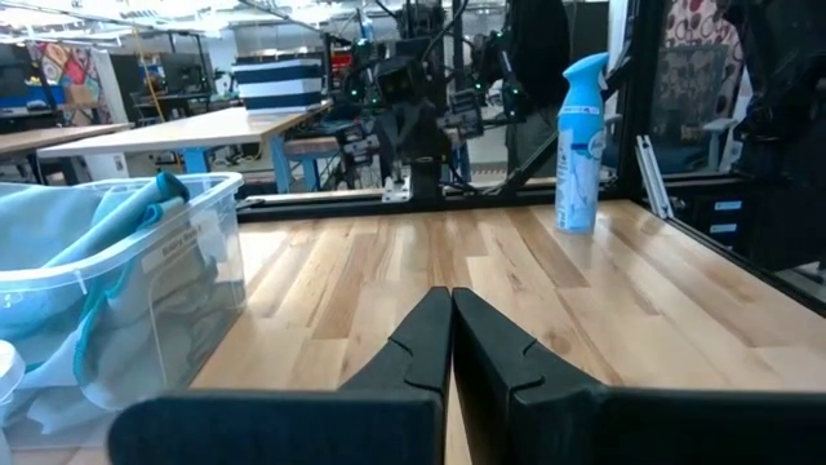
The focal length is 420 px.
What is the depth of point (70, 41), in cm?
333.3
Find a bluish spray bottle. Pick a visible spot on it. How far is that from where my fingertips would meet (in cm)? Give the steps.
Where the fingertips would meet: pixel (455, 309), depth ≈ 11.0 cm
Bluish spray bottle: pixel (582, 142), depth ≈ 56.7 cm
Forward = object depth - fingertip depth = 56.7 - 11.0 = 45.7 cm
Right of the fingertips ≈ 21.6 cm
Down from the fingertips ≈ -14.7 cm
Distance = sqrt(forward^2 + right^2 + down^2) = sqrt(45.7^2 + 21.6^2 + (-14.7)^2) = 52.6 cm
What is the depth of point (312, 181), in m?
2.029
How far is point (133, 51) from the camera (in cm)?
360.2
